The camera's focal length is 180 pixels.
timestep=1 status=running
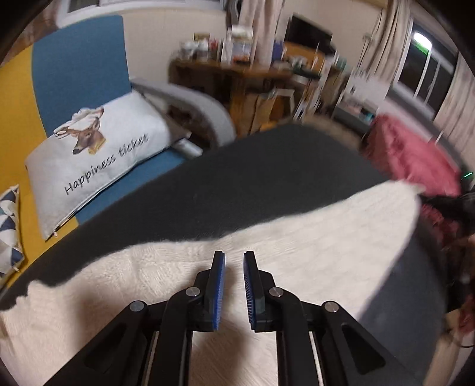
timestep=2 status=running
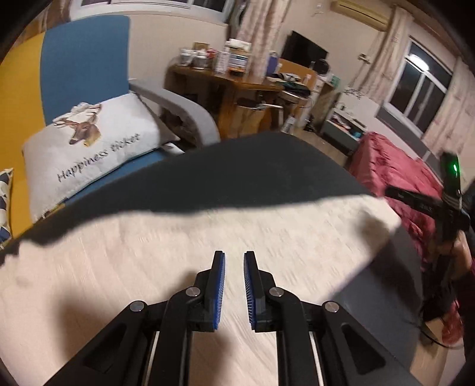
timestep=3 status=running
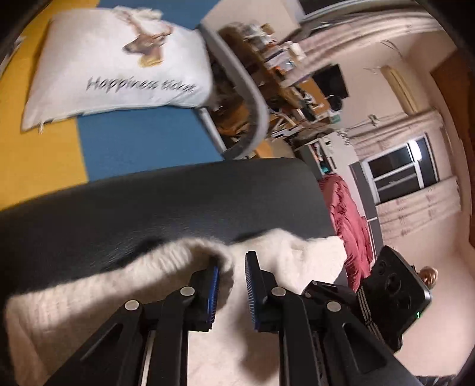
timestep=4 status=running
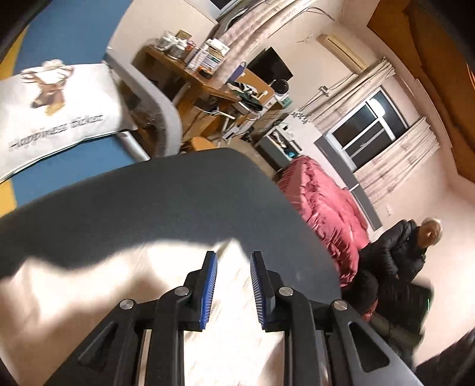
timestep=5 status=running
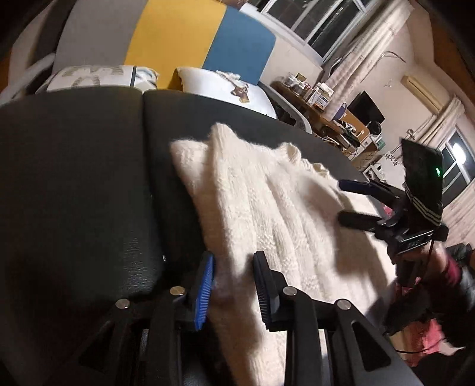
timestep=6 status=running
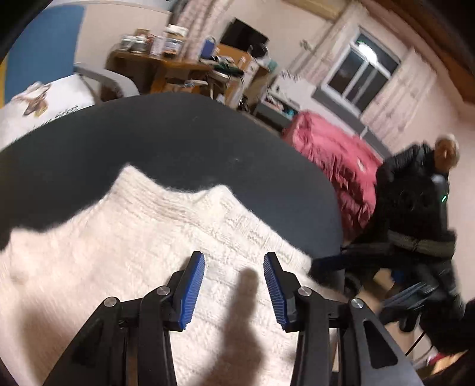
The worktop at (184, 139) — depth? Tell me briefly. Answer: Close to 27.8 cm.
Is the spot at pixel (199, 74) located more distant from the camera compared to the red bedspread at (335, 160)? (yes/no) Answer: yes
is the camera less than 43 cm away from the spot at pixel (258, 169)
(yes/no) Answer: yes
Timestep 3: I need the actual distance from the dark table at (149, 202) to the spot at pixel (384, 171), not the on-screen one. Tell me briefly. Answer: Roughly 329.8 cm.
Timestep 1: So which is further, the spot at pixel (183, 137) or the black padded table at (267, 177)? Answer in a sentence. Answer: The spot at pixel (183, 137) is further away.
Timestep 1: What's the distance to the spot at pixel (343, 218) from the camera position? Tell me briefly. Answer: Close to 21.4 cm.
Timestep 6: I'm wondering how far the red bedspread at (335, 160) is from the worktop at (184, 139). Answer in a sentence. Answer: They're about 74.2 cm apart.
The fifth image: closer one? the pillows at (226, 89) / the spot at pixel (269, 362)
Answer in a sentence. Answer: The spot at pixel (269, 362) is closer.
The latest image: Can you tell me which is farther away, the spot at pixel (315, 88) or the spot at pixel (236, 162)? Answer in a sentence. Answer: The spot at pixel (315, 88) is deeper.
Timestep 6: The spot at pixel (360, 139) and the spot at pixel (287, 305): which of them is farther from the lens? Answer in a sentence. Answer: The more distant is the spot at pixel (360, 139).
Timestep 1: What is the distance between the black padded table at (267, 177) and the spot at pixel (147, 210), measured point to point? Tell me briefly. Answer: ~15.6 cm
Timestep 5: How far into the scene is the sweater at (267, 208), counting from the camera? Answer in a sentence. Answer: The sweater at (267, 208) sits about 15.6 cm away.
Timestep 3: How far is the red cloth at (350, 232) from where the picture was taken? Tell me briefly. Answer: Approximately 102.4 cm.
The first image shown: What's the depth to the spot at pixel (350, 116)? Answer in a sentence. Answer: That's 175.1 cm.
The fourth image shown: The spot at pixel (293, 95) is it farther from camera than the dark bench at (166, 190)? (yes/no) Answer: yes
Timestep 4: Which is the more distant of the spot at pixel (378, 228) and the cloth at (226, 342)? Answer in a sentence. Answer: The spot at pixel (378, 228), it's more distant.
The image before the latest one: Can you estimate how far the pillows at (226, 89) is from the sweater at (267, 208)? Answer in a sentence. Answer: It's about 74.0 cm.
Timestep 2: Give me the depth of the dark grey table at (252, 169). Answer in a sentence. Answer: It's roughly 29.9 cm from the lens.
